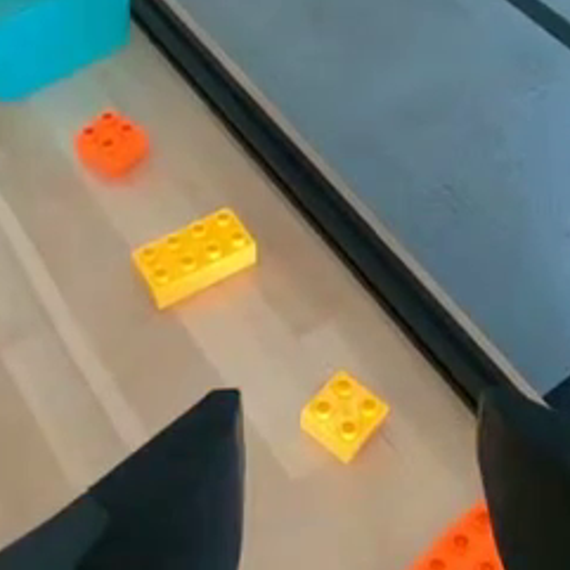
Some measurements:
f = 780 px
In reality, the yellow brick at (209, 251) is 37 millimetres wide.
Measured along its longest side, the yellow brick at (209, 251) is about 64 millimetres.
